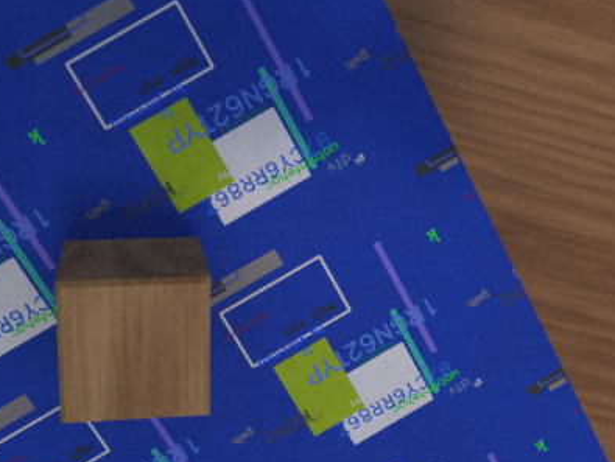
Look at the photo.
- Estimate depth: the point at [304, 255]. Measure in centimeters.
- around 21.3 cm
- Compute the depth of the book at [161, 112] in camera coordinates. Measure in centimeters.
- around 19.5 cm
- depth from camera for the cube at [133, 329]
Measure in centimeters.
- around 17.4 cm
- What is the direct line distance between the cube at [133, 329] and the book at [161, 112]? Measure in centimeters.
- around 5.3 cm
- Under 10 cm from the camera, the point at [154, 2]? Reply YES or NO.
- NO
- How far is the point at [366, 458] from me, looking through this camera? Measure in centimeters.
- around 23.3 cm
